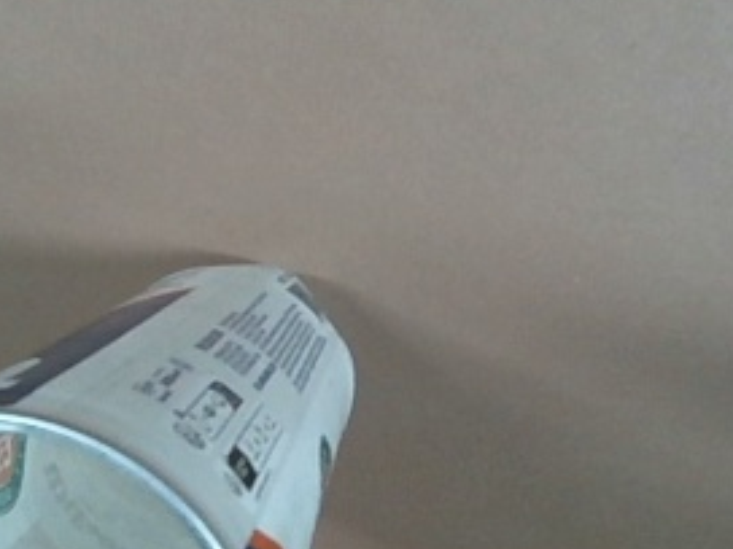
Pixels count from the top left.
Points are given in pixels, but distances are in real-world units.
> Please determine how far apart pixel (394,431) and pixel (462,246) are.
Looks like 6.8 cm.
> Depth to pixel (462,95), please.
Maybe 33.9 cm.
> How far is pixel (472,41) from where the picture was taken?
Depth: 33.6 cm.
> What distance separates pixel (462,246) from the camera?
Roughly 34.8 cm.
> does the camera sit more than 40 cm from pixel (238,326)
No.
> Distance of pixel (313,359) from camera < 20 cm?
No.
